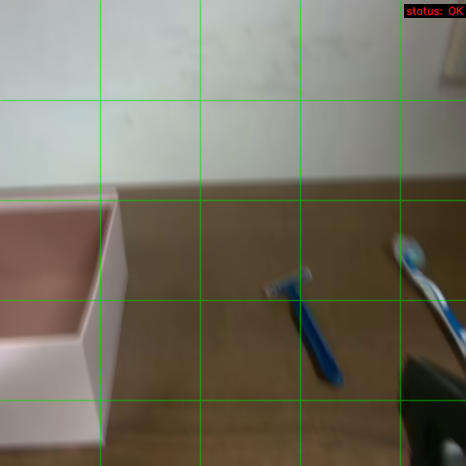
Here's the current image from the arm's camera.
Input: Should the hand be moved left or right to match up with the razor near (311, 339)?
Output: Right.
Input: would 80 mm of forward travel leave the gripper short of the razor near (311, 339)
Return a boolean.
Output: True
